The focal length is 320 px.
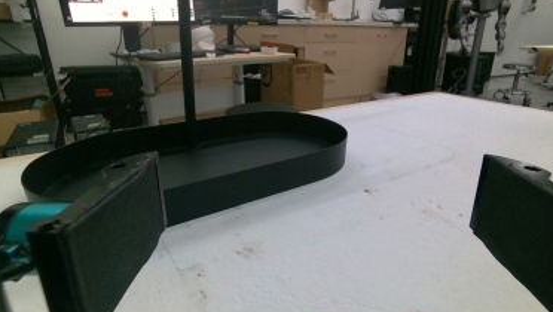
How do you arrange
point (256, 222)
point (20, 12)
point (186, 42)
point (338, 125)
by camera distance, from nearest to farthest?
1. point (256, 222)
2. point (186, 42)
3. point (338, 125)
4. point (20, 12)

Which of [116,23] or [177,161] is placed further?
[116,23]

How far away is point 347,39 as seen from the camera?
311.8 centimetres

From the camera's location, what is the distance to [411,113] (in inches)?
21.42

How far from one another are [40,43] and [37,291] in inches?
111.00

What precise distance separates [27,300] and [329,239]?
17.6cm

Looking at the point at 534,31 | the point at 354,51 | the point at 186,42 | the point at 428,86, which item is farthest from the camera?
the point at 534,31

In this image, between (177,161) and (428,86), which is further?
(428,86)

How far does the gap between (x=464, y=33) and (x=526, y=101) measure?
0.993 metres

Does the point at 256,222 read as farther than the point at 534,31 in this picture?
No

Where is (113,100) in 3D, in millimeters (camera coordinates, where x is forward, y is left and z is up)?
(2541, 1271, 437)

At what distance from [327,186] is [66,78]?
271.6 cm

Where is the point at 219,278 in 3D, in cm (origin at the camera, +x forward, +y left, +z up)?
(18.9, 3.3, -7.1)

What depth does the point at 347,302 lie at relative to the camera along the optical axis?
0.564ft

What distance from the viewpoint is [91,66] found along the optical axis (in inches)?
98.82

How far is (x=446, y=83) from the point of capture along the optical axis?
11.618 feet

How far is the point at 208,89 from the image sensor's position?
2.010m

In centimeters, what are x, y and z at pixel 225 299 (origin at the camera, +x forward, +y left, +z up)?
(17.5, 2.7, -7.7)

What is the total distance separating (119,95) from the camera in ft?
8.347

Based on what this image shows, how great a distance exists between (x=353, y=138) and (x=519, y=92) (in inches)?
158.03

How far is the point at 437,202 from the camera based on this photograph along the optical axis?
26.5 cm

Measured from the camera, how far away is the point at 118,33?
8.733 feet

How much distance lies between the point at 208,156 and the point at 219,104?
1.784m
